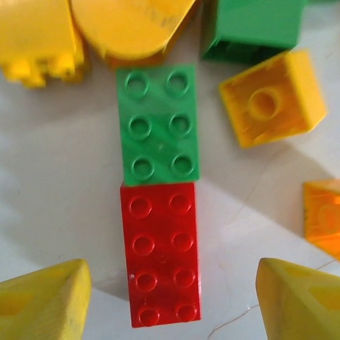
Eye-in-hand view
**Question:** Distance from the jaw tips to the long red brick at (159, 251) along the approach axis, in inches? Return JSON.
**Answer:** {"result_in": 0.9}

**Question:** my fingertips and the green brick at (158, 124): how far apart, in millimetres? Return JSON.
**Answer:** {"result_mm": 56}

